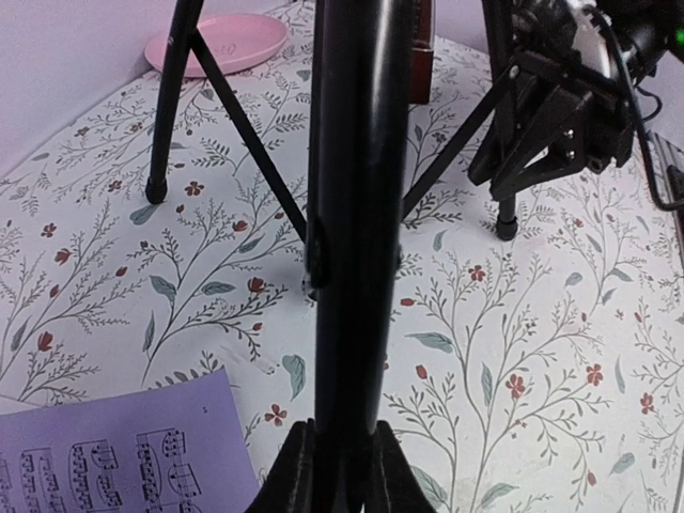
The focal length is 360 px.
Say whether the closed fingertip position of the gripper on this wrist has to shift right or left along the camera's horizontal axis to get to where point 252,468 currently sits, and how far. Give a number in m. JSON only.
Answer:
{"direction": "left", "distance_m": 0.048}

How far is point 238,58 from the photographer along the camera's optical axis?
1.270 feet

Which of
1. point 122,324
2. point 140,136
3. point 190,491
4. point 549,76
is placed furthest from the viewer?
point 140,136

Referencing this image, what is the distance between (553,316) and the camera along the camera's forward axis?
242 mm

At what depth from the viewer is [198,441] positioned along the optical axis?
6.97 inches

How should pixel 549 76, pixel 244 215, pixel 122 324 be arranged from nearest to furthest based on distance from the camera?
1. pixel 549 76
2. pixel 122 324
3. pixel 244 215

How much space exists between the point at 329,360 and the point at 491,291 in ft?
0.726

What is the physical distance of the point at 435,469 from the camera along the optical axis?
0.588ft

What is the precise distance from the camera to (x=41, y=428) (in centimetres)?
16.3

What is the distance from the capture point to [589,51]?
15.7 cm

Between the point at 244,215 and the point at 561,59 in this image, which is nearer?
the point at 561,59

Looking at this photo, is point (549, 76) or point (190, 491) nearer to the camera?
point (190, 491)

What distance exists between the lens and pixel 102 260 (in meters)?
0.240

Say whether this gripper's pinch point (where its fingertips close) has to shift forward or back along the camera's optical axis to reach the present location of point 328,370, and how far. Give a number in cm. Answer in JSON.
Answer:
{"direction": "back", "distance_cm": 3.1}

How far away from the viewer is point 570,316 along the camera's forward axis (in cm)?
24.2

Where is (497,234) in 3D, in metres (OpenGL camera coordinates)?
(0.130, 0.014, -0.280)

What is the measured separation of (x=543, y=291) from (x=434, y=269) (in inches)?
3.66

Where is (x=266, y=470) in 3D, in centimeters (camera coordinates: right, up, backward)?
(-4.0, -12.1, -17.5)

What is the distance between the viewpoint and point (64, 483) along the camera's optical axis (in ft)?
0.480

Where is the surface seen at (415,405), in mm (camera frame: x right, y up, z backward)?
(46, -92, -202)

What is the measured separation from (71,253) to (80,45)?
11.45 inches

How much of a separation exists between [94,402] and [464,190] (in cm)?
33.1

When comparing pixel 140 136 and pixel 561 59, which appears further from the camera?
pixel 140 136

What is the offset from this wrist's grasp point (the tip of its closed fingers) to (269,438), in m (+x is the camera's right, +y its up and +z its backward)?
(-0.039, -0.054, -0.091)

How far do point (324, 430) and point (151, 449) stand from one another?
0.166m

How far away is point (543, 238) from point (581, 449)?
17.8 centimetres

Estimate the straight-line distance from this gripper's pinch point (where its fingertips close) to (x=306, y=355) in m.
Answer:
0.125
